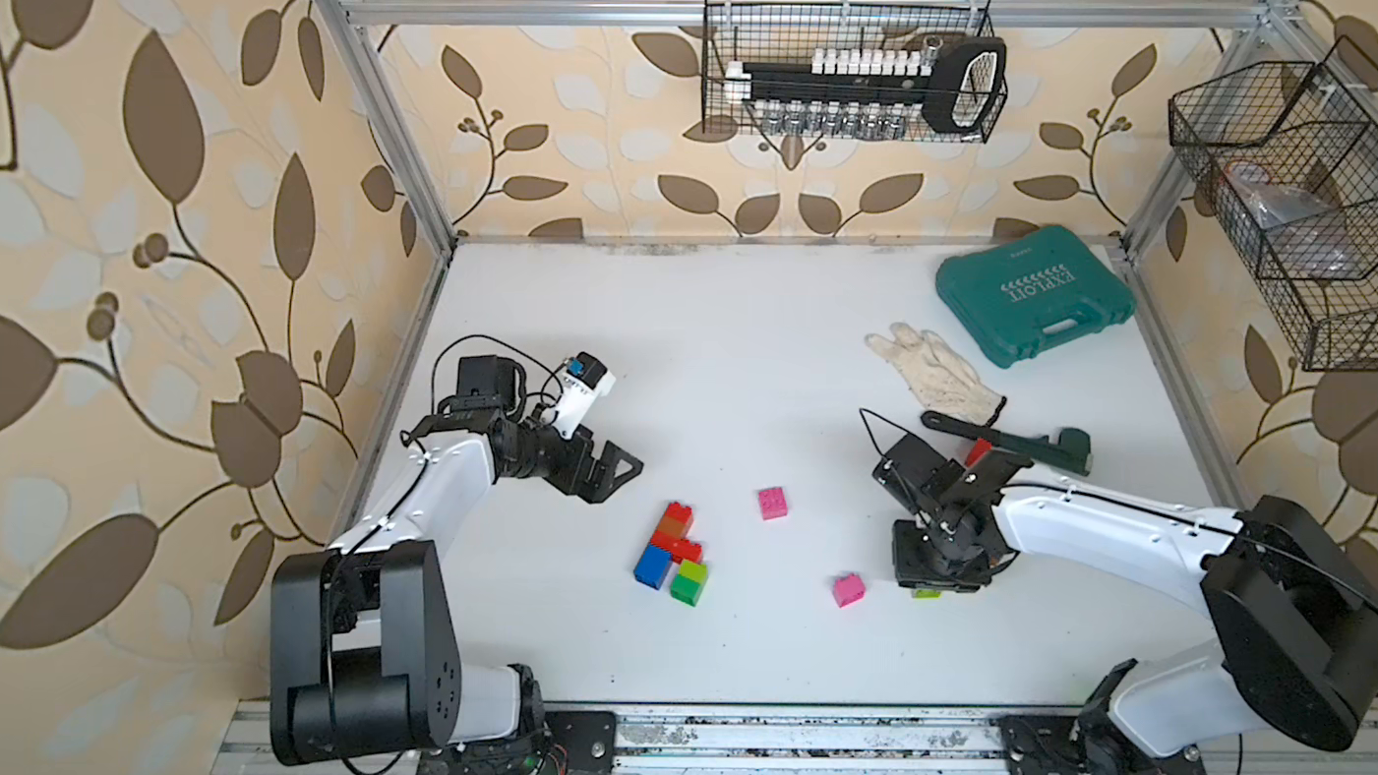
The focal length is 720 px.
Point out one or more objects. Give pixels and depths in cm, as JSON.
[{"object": "dark blue lego brick", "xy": [653, 566], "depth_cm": 87.9}, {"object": "dark green lego brick", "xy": [685, 589], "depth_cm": 84.5}, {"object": "black pipe wrench", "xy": [1072, 447], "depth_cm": 97.4}, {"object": "white work glove", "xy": [938, 377], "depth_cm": 104.5}, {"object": "green plastic tool case", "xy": [1018, 293], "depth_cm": 109.0}]
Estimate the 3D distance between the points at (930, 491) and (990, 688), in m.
0.290
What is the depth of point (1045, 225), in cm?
121.0
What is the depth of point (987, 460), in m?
0.670
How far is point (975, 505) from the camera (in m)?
0.614
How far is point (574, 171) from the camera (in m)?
1.155
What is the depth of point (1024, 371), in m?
1.061
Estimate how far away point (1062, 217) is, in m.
1.229
